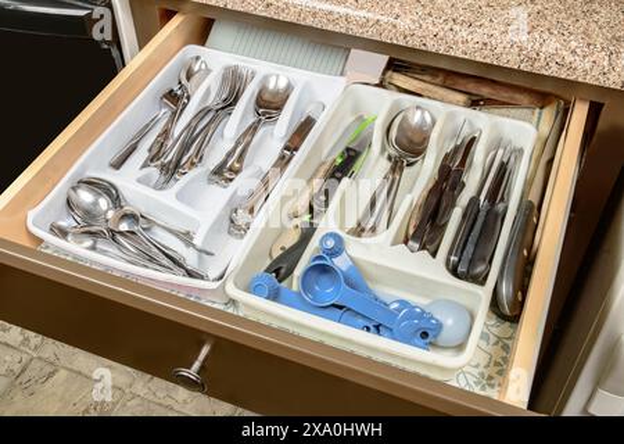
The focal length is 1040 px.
Teleop here, how wide is the white plastic utensil organizer at x=194, y=185 so I can set the jaws? Reply in plain English.
Around 8.4 inches, I'd say.
What's the distance to the blue plastic measuring spoon at x=301, y=304 from the camera position? Reply in plain English.
Maybe 42.1 inches.
How far should the jaws open to grab the spoon at x=122, y=203? Reply in plain English.
Around 1.4 inches, I'd say.
What's the depth of the white plastic utensil organizer at x=194, y=185 in this frame? Reply in plain English.
Roughly 47.7 inches.
The blue plastic measuring spoon at x=301, y=304 to the white plastic utensil organizer at x=194, y=185, how far? Reply in plain English.
9.0 inches or so.
So how far away from us is the spoon at x=122, y=203 in this picture? Reply in plain English.
I'd say 46.5 inches.
how far the measuring spoon set at x=361, y=303 from the spoon at x=122, y=203
Reply in plain English.
Around 12.3 inches.
